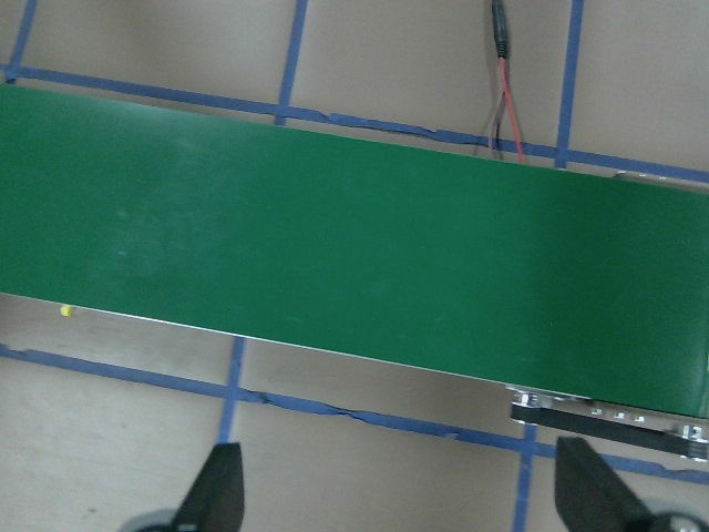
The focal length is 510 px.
I'm checking: the surface at (616, 267) further than 160 mm from the camera? (Y/N)
=> Y.
From where this photo was taken, how far away is the surface at (444, 386)?
=> 411 mm.
Give the depth of the surface at (486, 282) relative to the camera.
=> 354 mm.
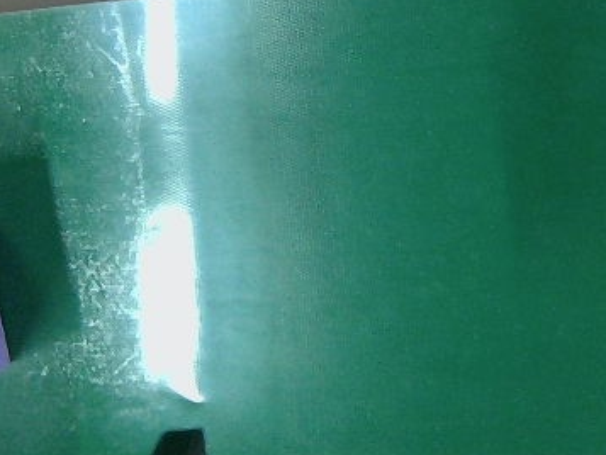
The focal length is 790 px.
I'm checking: the surface at (355, 282) further than 600 mm from the camera? (Y/N)
=> N.
From where this photo was taken, how far away is the surface at (190, 24)?
=> 247 mm.
Give the depth of the surface at (533, 235) relative to the camera.
=> 229 mm.
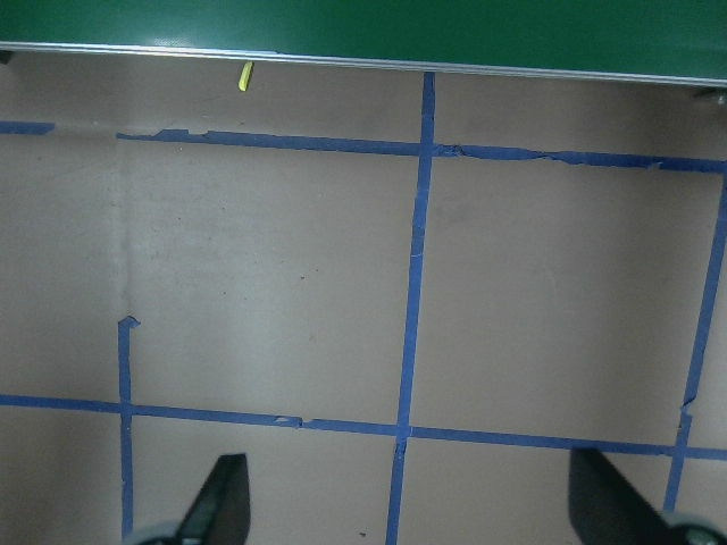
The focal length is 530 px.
I'm checking: the surface at (48, 294) further than 270 mm from the camera? (Y/N)
=> Y.
From where this photo was taken, how far away is the surface at (215, 141)?
=> 420 mm.
Give the depth of the surface at (243, 165) relative to the camera.
=> 423 mm.
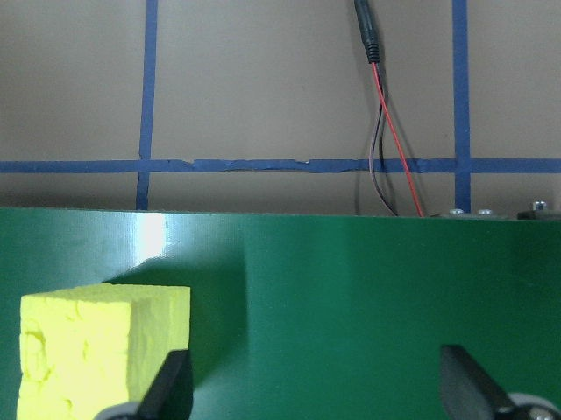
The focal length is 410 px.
I'm checking: the surface at (99, 102) further than 700 mm from the camera? (Y/N)
=> N.
From where this photo was taken, how far away is the surface at (17, 242)?
=> 260 mm.
Give the depth of the surface at (301, 137) relative to the camera.
=> 301 mm.
